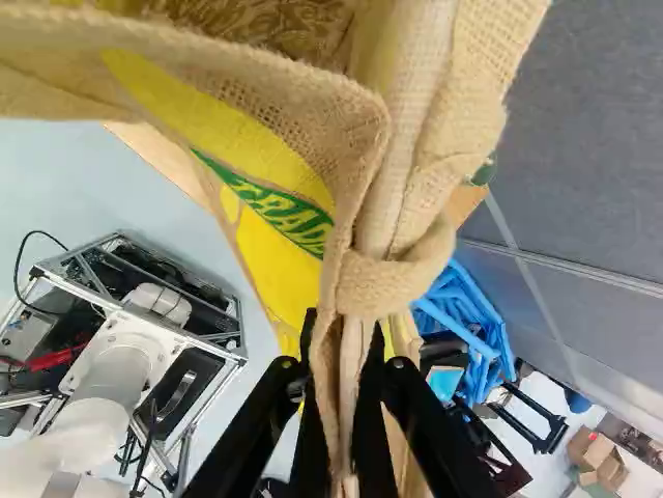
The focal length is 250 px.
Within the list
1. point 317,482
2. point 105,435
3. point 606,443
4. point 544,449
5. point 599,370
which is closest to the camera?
point 317,482

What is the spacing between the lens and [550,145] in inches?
22.37

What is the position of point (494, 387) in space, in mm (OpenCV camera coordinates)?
(1366, 1135, 2156)

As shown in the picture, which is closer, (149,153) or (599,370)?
(149,153)

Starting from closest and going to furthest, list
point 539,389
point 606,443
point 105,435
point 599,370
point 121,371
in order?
point 105,435
point 121,371
point 599,370
point 539,389
point 606,443

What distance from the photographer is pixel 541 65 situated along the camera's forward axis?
458mm

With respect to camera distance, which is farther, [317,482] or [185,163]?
[185,163]

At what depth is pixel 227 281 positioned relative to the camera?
3.885ft

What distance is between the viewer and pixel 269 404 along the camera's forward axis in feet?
0.343

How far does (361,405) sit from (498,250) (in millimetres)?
1192

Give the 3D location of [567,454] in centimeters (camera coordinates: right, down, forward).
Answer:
(377.4, 325.2, 392.4)

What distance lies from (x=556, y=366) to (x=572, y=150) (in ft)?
5.967

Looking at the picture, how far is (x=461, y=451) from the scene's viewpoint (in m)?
0.086

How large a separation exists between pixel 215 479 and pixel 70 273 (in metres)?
0.865

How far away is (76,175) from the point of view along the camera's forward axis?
0.858m

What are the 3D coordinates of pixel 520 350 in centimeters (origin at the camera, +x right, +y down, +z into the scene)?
(148.3, 75.1, 200.6)

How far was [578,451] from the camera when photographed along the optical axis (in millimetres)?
3615

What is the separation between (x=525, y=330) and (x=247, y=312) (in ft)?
5.687

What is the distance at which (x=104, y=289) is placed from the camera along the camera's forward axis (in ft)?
2.014

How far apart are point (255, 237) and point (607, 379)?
194.4 cm

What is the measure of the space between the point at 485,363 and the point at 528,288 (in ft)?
2.630

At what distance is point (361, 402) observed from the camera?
0.346 ft
